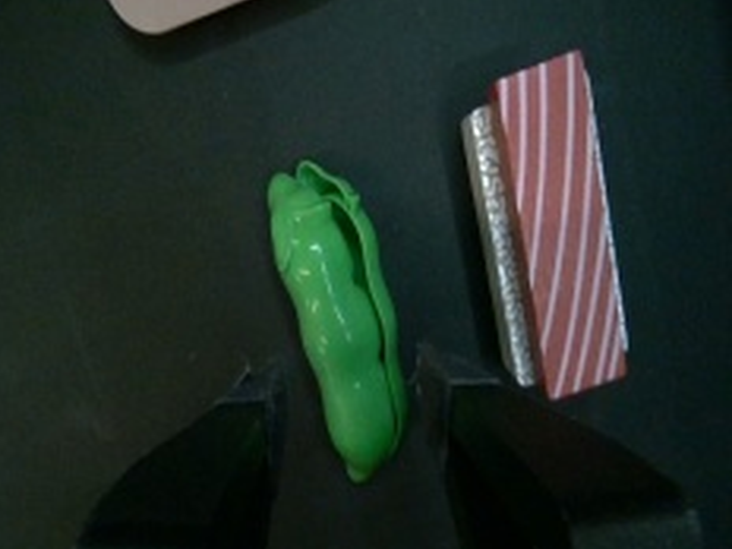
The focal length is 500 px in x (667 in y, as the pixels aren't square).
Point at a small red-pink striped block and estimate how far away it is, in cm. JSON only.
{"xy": [544, 115], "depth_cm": 15.2}
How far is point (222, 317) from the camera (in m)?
0.194
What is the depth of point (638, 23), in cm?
17.2
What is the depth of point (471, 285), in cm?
18.5
